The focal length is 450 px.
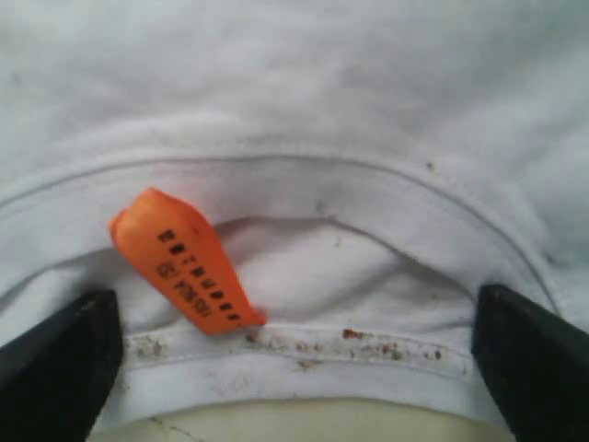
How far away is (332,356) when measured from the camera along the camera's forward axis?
121 mm

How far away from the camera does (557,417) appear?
87mm

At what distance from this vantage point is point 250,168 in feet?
0.328

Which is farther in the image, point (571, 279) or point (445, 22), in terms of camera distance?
point (571, 279)

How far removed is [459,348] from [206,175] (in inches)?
3.22

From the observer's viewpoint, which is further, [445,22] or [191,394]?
[191,394]

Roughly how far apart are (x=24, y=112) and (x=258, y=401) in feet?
0.315

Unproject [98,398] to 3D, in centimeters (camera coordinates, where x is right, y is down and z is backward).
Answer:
(-4.6, 4.7, -10.8)

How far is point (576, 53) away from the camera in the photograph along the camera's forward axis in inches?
3.77

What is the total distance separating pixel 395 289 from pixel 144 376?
0.232 feet

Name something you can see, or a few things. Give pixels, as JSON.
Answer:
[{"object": "collar band", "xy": [304, 354]}, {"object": "orange tag", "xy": [184, 267]}]

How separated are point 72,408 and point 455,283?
0.092m

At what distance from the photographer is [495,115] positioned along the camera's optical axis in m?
0.101

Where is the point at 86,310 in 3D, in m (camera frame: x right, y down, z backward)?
(-0.046, 0.025, -0.103)

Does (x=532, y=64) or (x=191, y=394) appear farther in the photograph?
(x=191, y=394)

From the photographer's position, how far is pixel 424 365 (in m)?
0.123

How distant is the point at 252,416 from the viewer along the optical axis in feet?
0.438

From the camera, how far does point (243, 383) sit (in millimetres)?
125
